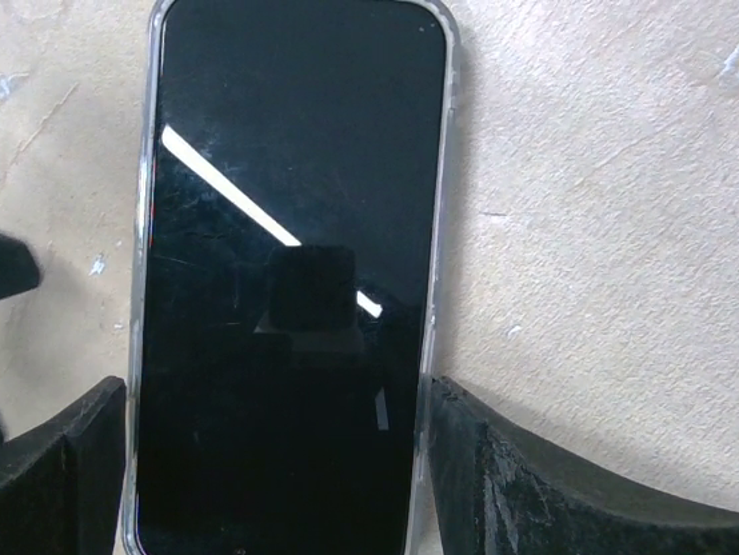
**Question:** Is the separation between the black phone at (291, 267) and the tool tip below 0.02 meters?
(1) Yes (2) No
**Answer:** 2

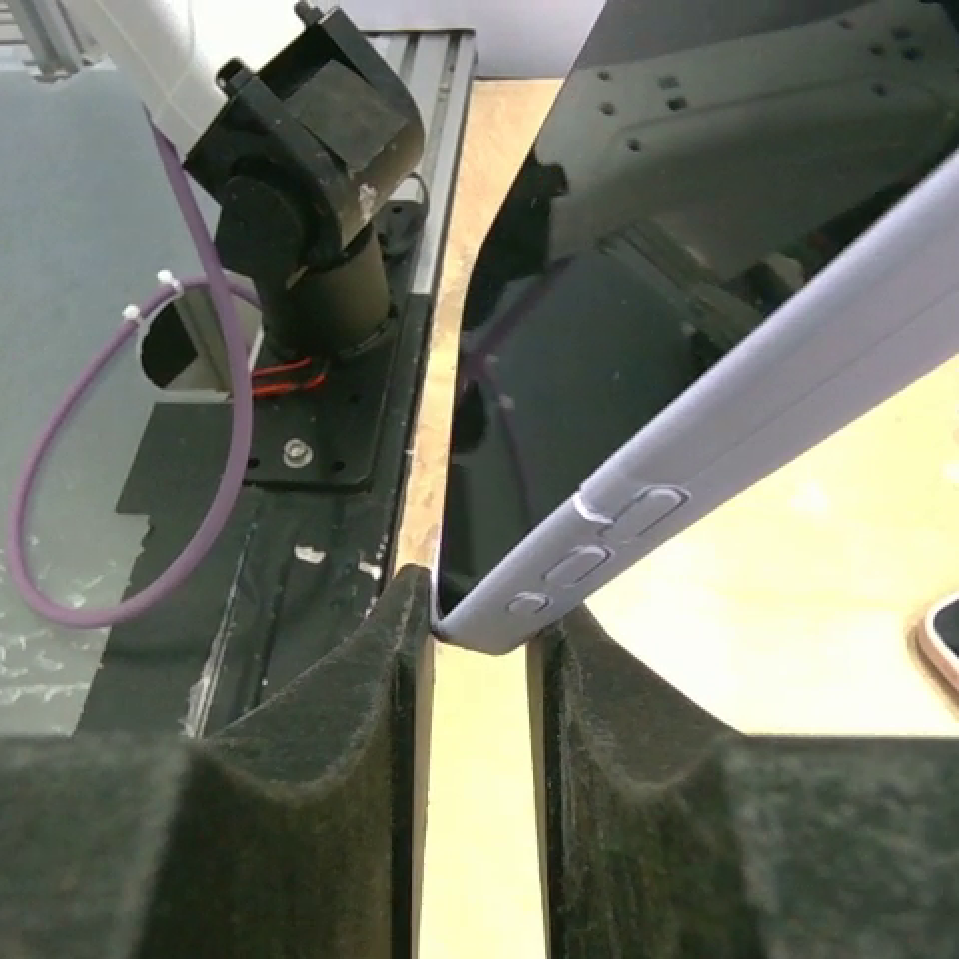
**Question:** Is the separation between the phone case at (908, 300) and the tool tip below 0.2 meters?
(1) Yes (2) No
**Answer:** 1

